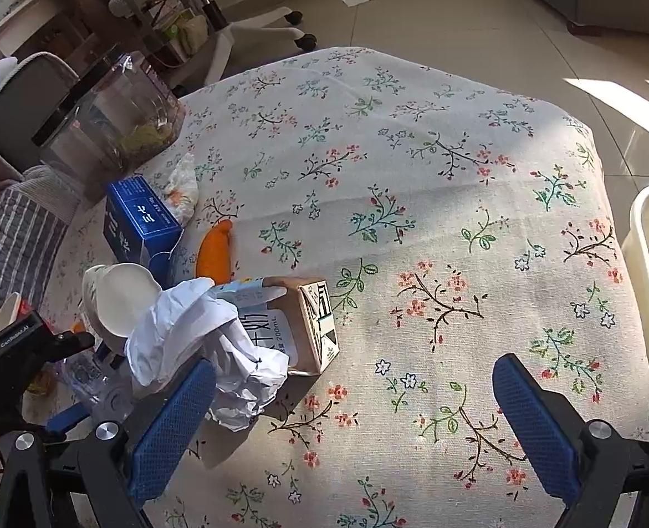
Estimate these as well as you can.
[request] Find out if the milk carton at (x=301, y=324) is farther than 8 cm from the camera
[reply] Yes.
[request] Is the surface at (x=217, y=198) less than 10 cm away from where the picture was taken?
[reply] No.
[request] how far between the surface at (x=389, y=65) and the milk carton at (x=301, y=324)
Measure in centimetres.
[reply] Around 33.0 cm.
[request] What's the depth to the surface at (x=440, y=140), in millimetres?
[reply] Looks like 253 mm.
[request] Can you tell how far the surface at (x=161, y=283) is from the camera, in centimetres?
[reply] Approximately 24.9 cm.
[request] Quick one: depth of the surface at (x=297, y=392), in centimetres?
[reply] 20.7 cm.
